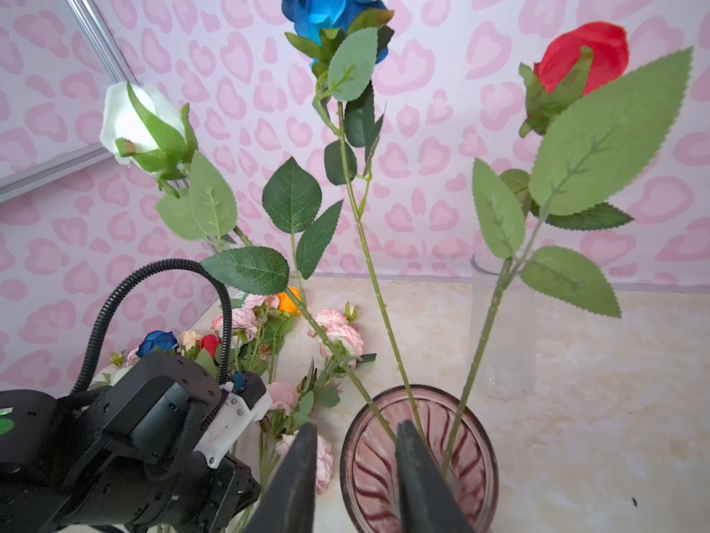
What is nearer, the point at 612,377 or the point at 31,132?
the point at 612,377

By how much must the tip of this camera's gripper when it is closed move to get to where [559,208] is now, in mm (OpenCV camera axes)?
(103, -78, 55)

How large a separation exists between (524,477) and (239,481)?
1.022ft

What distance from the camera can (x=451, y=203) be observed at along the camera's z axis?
0.558 m

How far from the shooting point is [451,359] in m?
0.475

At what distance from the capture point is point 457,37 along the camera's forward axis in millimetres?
422

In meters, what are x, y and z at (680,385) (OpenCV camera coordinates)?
(0.402, 0.137, 0.366)

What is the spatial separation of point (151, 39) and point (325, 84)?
2.070 ft

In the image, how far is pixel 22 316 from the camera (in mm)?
537

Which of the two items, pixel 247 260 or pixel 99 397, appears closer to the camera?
pixel 247 260

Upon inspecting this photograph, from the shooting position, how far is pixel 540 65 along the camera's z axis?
0.677 feet

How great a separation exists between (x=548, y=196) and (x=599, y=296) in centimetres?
5.8

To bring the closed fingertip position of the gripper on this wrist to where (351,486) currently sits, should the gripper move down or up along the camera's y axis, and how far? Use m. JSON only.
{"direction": "down", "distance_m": 0.079}

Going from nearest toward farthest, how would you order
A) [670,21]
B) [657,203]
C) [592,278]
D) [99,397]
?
[592,278]
[99,397]
[670,21]
[657,203]

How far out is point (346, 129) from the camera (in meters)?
0.208

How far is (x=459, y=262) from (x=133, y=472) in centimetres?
57.6

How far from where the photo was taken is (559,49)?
0.196 meters

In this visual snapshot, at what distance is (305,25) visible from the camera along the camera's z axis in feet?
0.635

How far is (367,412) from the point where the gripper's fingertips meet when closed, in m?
0.133

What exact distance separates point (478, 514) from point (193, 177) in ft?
0.809

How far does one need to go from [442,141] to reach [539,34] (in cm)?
17.1

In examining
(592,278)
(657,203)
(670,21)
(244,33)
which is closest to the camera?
(592,278)

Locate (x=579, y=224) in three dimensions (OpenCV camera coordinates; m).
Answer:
(0.121, -0.021, 0.161)

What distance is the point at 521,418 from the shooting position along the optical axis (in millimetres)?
385

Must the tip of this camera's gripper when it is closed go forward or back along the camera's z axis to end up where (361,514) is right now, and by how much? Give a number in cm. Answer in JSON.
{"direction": "forward", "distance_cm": 8.0}

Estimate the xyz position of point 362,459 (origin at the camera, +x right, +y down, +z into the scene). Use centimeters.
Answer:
(0.5, 12.6, 20.7)

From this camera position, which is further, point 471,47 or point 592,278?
point 471,47
